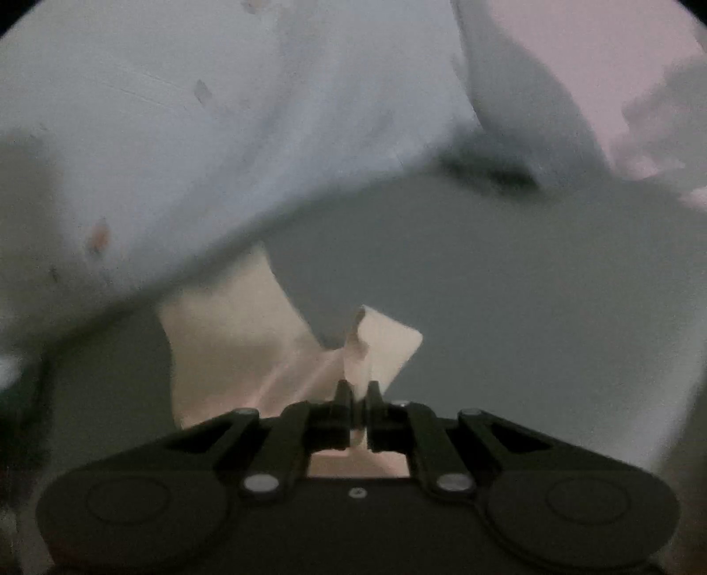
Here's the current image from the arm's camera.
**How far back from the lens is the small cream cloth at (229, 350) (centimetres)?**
35.1

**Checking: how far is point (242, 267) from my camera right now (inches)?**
19.8

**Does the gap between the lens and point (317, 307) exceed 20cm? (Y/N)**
Y.

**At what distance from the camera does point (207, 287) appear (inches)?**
19.0

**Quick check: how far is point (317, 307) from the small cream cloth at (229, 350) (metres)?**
0.113

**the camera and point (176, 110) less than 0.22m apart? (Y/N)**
N.

